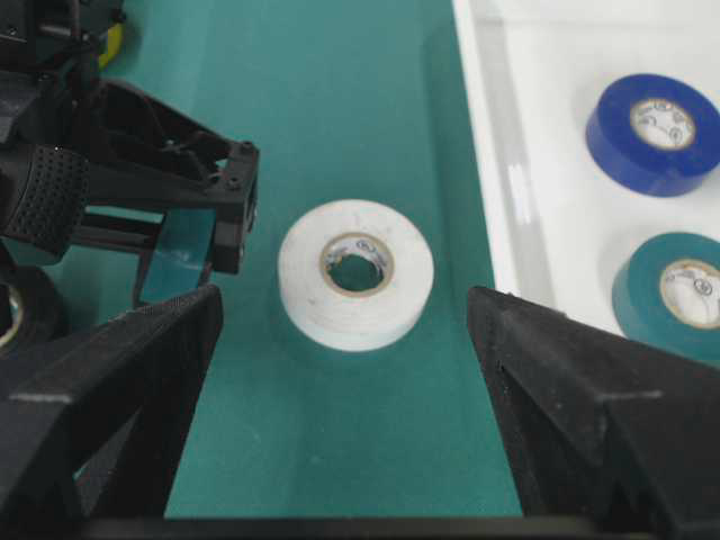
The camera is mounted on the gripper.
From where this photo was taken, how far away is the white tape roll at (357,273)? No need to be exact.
36 centimetres
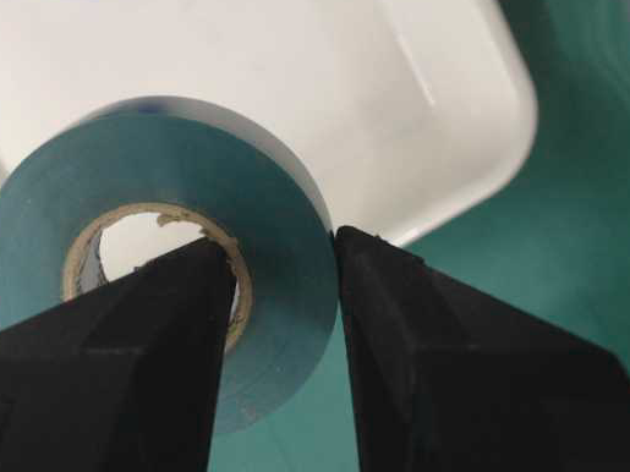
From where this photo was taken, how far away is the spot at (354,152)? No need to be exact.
31 centimetres
